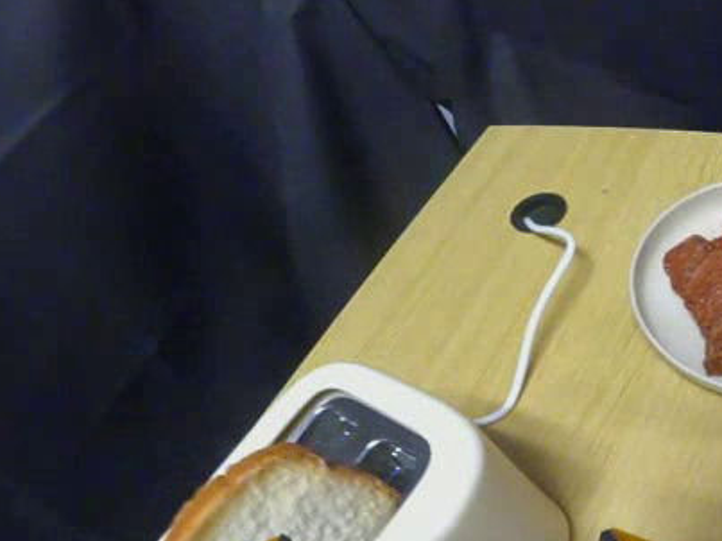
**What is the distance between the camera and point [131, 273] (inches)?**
About 33.4 inches.

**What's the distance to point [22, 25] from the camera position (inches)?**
About 26.0 inches.

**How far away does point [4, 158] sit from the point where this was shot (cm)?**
About 69.5 centimeters.

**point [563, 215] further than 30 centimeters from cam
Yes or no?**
Yes.

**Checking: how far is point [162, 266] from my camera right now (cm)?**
About 88.1 centimeters.

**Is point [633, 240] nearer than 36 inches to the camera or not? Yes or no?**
Yes.

